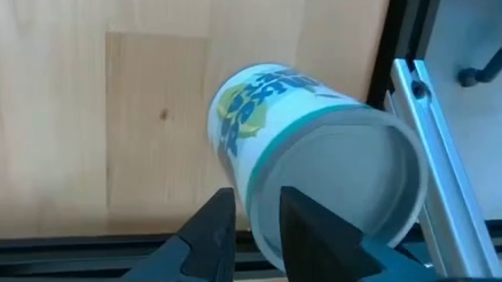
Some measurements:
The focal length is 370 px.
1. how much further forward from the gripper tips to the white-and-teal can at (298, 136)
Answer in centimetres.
1.7 centimetres
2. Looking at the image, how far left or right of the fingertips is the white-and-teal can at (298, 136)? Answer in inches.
Right: 0.6 inches
